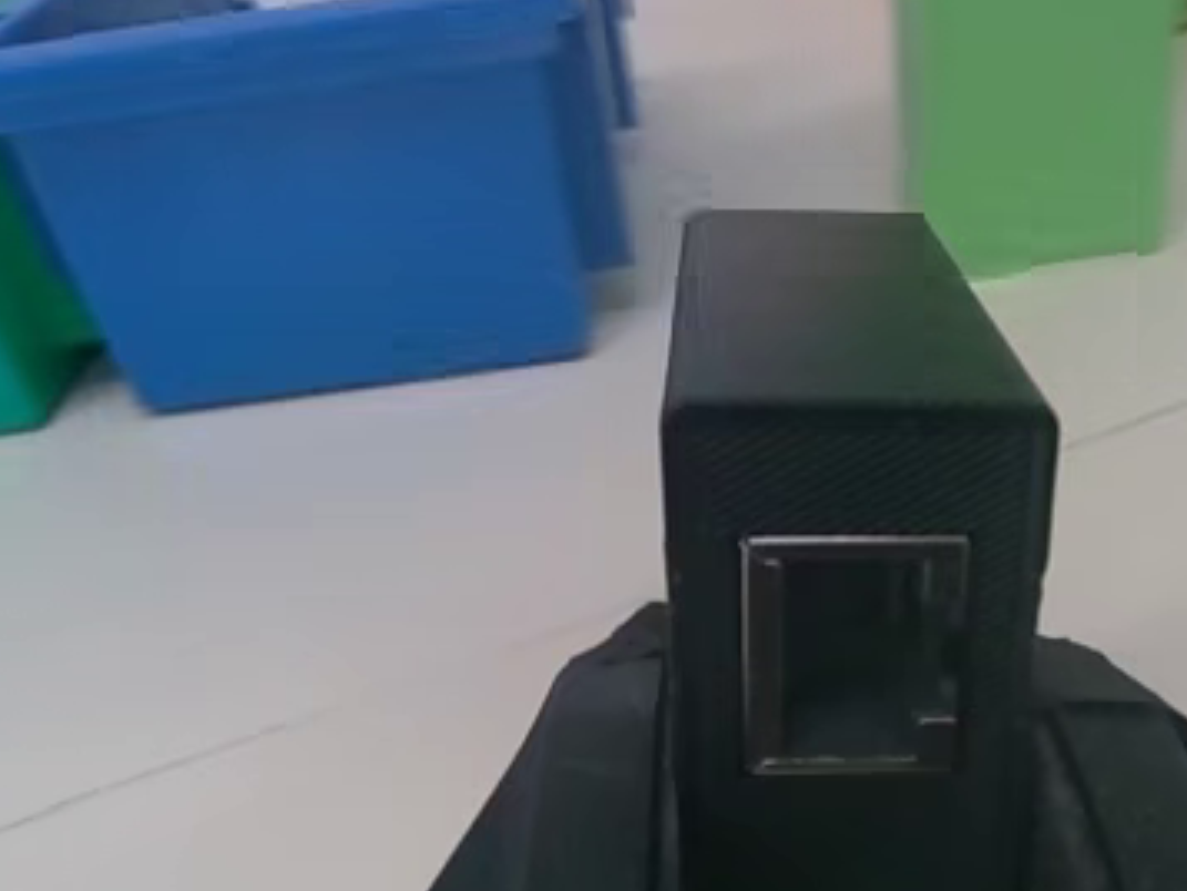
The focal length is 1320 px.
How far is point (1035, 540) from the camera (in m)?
0.07
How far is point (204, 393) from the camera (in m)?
0.30
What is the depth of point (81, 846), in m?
0.19
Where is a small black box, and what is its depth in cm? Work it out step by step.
Position in the image: (856, 433)
Edge pixels: (676, 714), (1025, 714)
Apparent size = 1025 - 676 = 349 px
True size ~ 1.9 cm
Distance from the camera = focal length * true size / apparent size = 1320 * 1.9 / 349 = 7.2 cm
